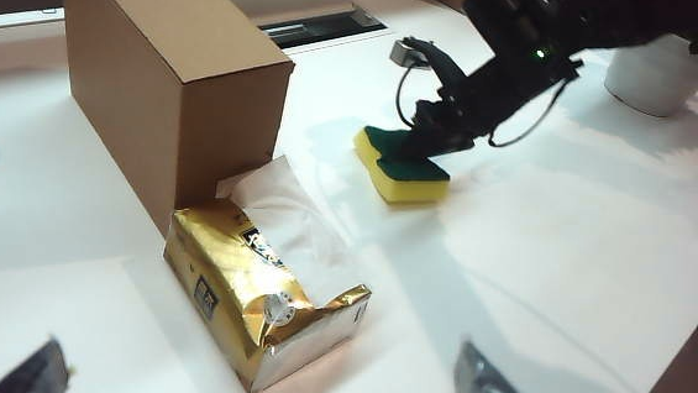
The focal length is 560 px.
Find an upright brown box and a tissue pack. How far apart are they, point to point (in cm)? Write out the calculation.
Upright brown box: pixel (168, 62), depth: about 37.8 cm
Tissue pack: pixel (260, 291), depth: about 38.6 cm
Offset in the image plane: about 16.8 cm
Depth offset = 38.6 - 37.8 = 0.8 cm
Distance = sqrt(offset in the image plane^2 + depth offset^2) = sqrt(16.8^2 + 0.8^2) = 16.8 cm
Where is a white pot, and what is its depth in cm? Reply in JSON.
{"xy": [649, 76], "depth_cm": 84.8}
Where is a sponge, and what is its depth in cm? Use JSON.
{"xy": [408, 174], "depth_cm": 57.7}
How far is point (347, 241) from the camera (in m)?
0.524
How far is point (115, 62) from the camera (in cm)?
45.8
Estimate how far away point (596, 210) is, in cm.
65.5
